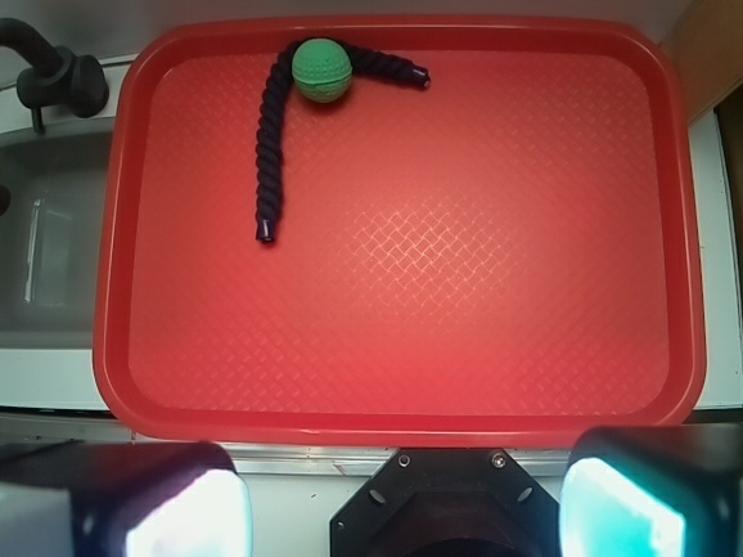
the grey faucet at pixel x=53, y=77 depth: 29.3 cm
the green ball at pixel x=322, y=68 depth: 30.0 cm
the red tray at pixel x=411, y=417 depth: 29.1 cm
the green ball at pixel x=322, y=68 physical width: 4.4 cm
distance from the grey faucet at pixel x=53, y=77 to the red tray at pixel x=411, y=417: 37.1 cm
